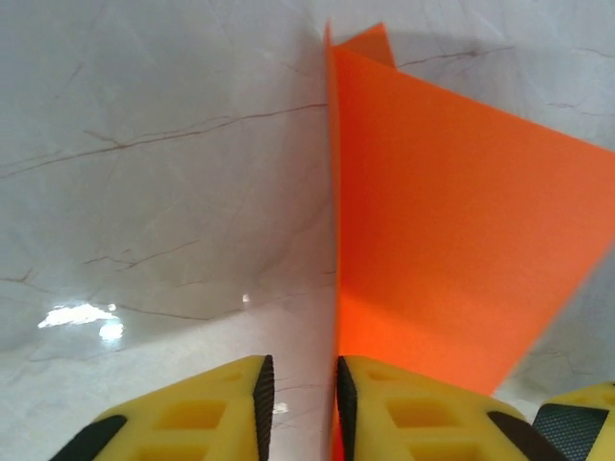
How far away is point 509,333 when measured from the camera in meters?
0.14

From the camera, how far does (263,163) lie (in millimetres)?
97

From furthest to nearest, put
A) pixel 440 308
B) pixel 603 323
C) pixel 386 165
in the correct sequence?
pixel 603 323
pixel 440 308
pixel 386 165

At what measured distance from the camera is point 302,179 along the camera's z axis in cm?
10.2

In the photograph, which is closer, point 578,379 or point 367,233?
point 367,233

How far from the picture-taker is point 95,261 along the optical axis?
0.301 feet

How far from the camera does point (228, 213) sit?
9.8cm

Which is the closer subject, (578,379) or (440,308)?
(440,308)

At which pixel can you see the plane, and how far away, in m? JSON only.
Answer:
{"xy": [452, 240], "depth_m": 0.120}

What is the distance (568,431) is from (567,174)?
0.10 meters

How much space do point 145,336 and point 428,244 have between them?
8.7cm

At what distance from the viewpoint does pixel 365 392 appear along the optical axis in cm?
7.0

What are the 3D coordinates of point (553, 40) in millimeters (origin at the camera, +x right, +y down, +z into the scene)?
(75, -57, 112)

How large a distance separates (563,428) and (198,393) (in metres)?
0.15

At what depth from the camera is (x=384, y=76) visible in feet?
0.32

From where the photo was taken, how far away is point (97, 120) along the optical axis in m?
0.08

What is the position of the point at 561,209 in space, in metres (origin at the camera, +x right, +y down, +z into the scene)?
(0.089, -0.008, 0.128)

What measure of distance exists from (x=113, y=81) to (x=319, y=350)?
3.74 inches
